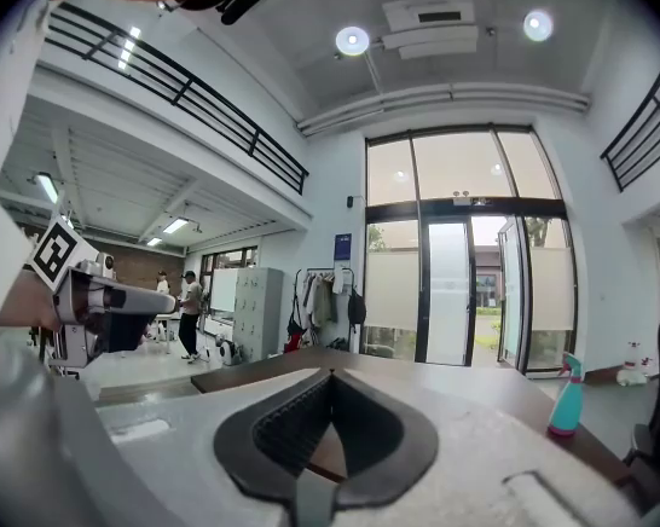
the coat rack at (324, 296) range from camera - 8.0 feet
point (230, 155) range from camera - 5.9 feet
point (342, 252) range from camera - 9.5 feet
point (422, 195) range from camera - 9.0 feet
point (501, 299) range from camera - 7.2 feet
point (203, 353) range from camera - 9.9 feet
